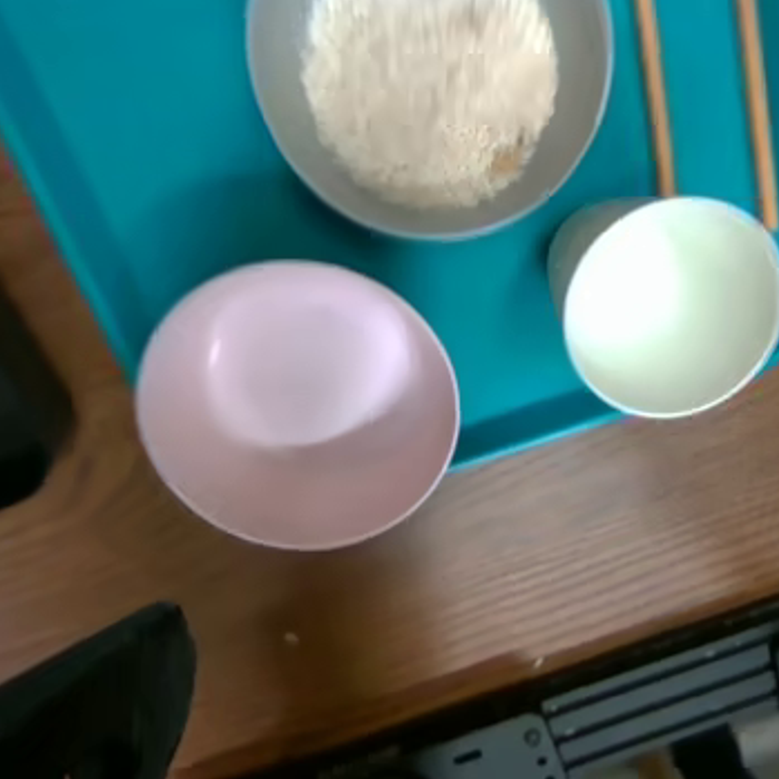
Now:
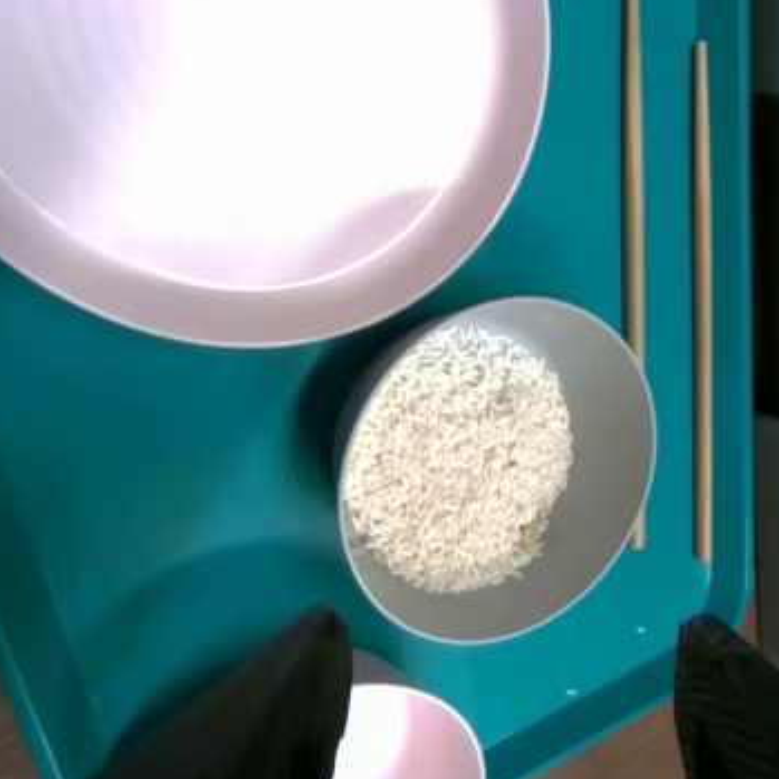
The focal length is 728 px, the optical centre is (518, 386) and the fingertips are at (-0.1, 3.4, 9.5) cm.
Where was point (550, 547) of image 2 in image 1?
[527, 171]
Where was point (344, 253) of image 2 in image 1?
out of view
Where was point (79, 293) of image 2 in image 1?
out of view
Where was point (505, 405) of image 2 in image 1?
[471, 18]
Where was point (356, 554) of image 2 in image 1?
[317, 167]
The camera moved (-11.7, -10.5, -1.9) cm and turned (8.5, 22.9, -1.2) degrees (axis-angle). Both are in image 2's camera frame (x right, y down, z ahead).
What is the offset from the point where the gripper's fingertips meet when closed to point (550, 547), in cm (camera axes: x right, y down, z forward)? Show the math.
Match in image 1: (527, 171)
Lens distortion: small
Without the rotation = (527, 171) rotated by (-8.5, -22.9, 1.2) degrees = (229, 271)
Shift in x = 229 − 550 = -321 px
Pixels from centre = 229 − 518 = -289 px
Depth = (focal length × move right − pixels from centre × move ahead) / shift = (728 × (-11.7) − (-289) × (-1.9)) / (-321) = (-8517.6 − 549.1) / (-321) = -9066.7 / (-321) = 28.2 cm
Right of the camera = (x − centre x) × depth / focal length = (550 − 518) × 28.2 / 728 = 1.2 cm
Down from the camera = (y − centre y) × depth / focal length = (547 − 386) × 28.2 / 728 = 6.2 cm
Offset = (right, down, depth) − fingertips = (1.2, 6.2, 28.2) − (-0.1, 3.4, 9.5) = (1.3, 2.8, 18.7) cm
Between the fingers? no
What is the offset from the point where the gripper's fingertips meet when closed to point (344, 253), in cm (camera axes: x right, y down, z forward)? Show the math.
Match in image 1: out of view, so can't triangulate
Estimated depth ≈ 24.1 cm
Right of the camera = (x − centre x) × depth / focal length = (344 − 518) × 24.1 / 728 = -5.8 cm
Down from the camera = (y − centre y) × depth / focal length = (253 − 386) × 24.1 / 728 = -4.4 cm
Offset = (right, down, depth) − fingertips = (-5.8, -4.4, 24.1) − (-0.1, 3.4, 9.5) = (-5.7, -7.8, 14.6) cm
Between the fingers? no
